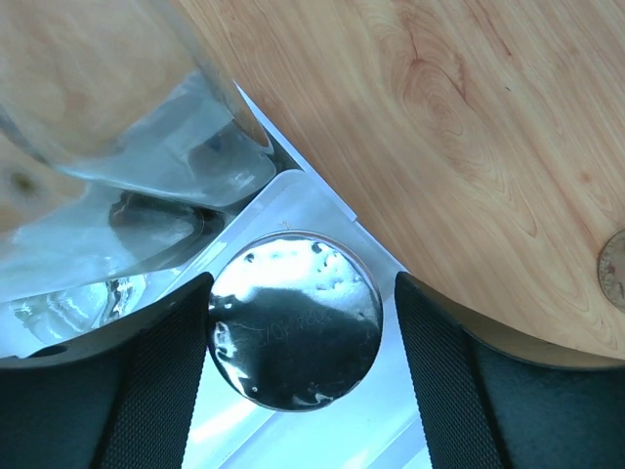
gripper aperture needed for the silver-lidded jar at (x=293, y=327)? ~5.3 cm.
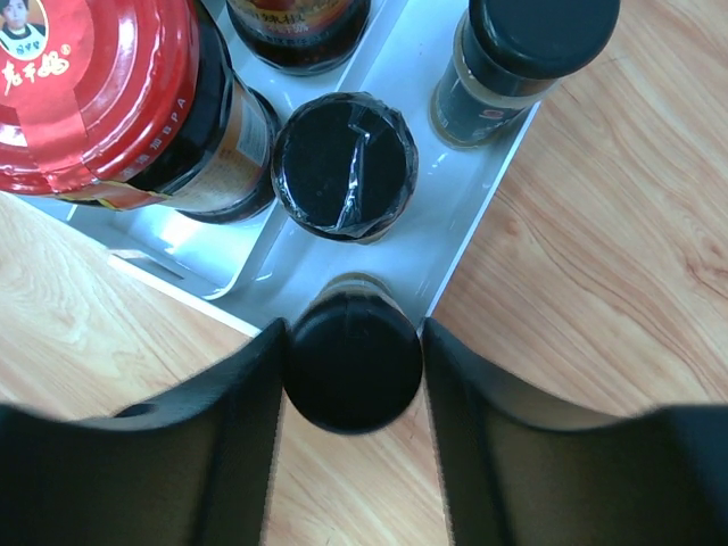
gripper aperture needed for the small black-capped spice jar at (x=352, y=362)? ~3.8 cm.
